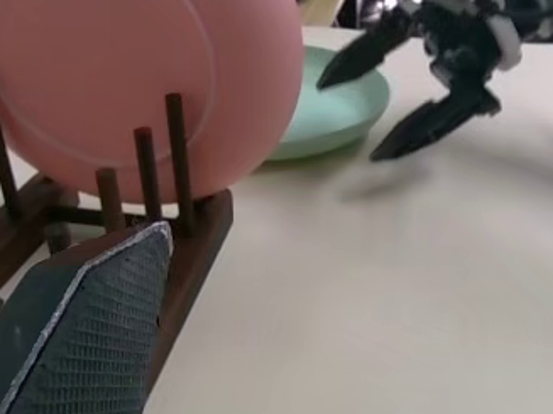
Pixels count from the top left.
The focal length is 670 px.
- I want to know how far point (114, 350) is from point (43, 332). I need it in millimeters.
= 16
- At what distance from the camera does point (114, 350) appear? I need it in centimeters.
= 8.3
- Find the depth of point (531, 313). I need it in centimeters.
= 31.8
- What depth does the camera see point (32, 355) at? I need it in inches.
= 2.6
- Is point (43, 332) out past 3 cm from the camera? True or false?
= True.
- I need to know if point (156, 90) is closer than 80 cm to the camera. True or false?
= True.
